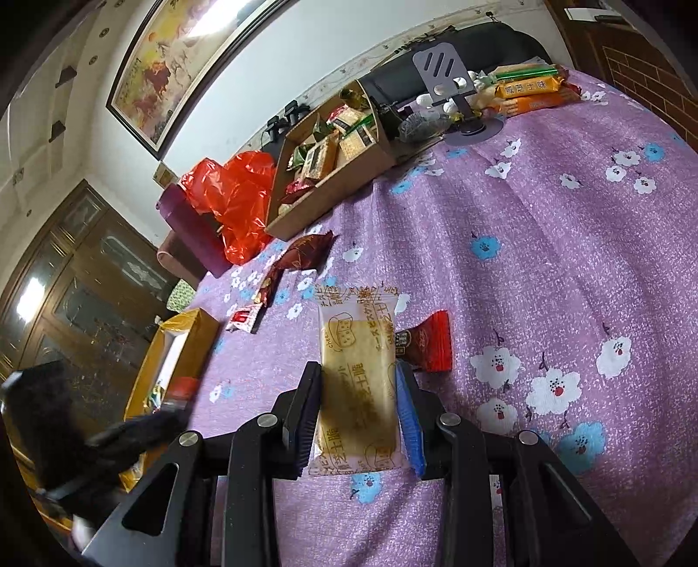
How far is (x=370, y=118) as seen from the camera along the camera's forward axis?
32.7cm

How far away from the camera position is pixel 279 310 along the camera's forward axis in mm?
283

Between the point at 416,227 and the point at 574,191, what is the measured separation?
13.5cm

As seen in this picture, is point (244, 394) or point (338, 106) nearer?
point (244, 394)

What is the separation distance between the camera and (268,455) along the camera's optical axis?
0.066 metres

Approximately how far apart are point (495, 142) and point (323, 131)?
0.908ft

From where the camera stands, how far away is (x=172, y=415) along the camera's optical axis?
5.60 inches

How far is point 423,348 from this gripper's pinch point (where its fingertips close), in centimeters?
3.8

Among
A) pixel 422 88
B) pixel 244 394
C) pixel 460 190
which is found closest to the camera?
pixel 460 190

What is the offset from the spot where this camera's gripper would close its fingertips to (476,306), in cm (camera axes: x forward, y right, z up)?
(1.3, 6.7, 3.3)

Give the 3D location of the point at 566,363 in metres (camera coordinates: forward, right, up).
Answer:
(0.097, 0.101, -0.031)

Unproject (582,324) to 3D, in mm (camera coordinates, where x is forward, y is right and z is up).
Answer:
(99, 114, -12)

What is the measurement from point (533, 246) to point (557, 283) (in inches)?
1.29

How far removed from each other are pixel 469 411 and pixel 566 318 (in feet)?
0.230

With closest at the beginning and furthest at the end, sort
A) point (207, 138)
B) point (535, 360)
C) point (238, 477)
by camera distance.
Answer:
point (238, 477) < point (535, 360) < point (207, 138)

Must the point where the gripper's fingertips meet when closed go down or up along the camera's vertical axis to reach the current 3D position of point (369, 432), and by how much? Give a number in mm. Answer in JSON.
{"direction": "down", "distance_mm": 18}

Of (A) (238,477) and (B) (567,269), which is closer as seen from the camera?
(A) (238,477)

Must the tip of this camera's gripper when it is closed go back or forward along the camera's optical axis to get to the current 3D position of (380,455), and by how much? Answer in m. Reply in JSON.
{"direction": "back", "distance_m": 0.030}

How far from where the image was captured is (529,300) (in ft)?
0.417

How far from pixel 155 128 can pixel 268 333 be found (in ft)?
8.397

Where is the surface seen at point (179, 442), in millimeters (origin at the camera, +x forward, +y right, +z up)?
(62, -55, -44)

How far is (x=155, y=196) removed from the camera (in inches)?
85.44

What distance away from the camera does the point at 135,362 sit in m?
2.308

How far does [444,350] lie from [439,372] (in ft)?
0.041

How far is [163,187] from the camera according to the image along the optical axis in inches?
80.99

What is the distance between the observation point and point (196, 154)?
173.9 cm

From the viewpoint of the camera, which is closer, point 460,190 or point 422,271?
point 422,271
